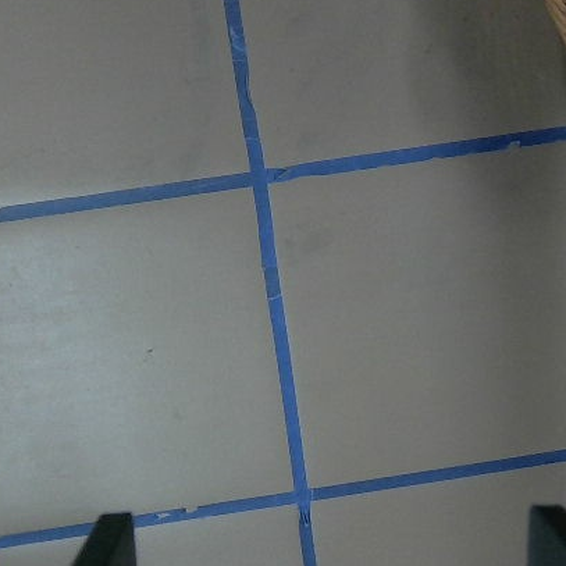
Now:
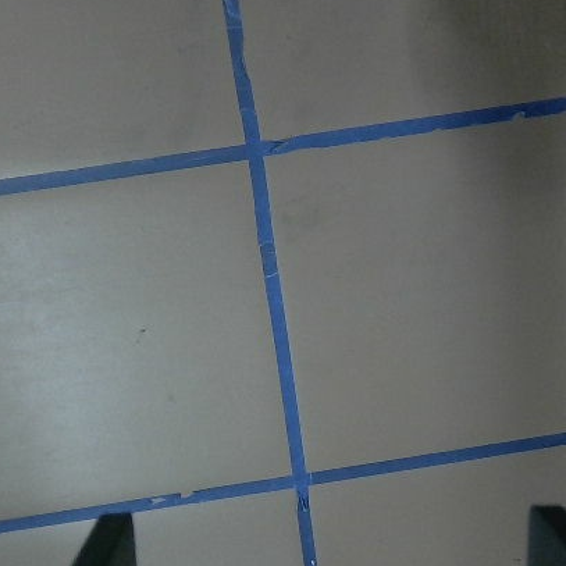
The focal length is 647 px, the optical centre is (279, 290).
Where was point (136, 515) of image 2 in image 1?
[141, 527]
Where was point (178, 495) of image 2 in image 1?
[183, 510]
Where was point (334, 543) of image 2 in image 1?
[335, 557]
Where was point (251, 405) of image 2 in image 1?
[254, 423]
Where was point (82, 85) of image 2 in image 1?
[93, 115]
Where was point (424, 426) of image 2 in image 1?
[423, 443]
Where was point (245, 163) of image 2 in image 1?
[250, 190]
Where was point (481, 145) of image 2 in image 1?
[478, 172]
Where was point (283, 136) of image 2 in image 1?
[286, 164]
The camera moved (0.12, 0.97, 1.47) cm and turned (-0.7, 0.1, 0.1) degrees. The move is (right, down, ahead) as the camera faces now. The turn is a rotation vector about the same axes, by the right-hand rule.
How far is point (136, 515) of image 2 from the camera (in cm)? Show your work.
Same point in image 1: (141, 527)
Lens distortion: small
With the camera's turn undone = (141, 527) rotated by (0.7, -0.1, -0.1) degrees = (141, 518)
Parallax in x = 141 - 136 = 5 px, too small to triangulate
Depth ≈ 47.0 cm
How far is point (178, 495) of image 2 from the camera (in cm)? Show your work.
Same point in image 1: (183, 510)
Lens distortion: small
With the camera's turn undone = (183, 510) rotated by (0.7, -0.1, -0.1) degrees = (183, 501)
Parallax in y = 501 - 495 = 6 px, too small to triangulate
Depth ≈ 46.9 cm
